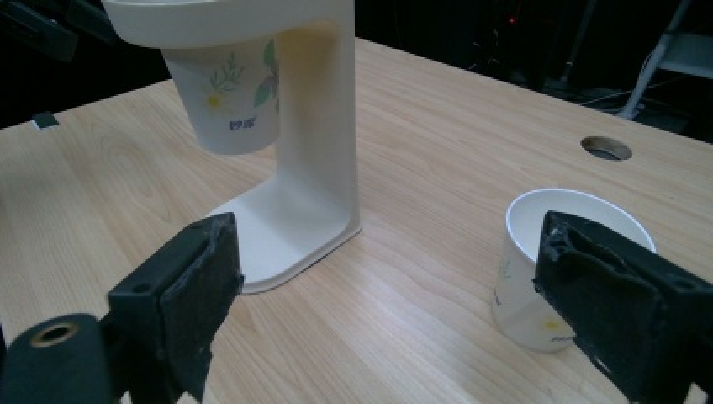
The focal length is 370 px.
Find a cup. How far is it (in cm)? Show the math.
Pixel: (226, 76)
Endpoints: (183, 103), (278, 92)
Apparent size = √((278 − 183)² + (103 − 92)²) = 96 px
Real size ≈ 5.3 cm
Distance from the camera = focal length × real size ÷ apparent size = 370 × 5.3 ÷ 96 = 20.4 cm
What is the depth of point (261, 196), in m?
0.330
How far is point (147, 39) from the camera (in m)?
0.160
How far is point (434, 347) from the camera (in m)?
0.230
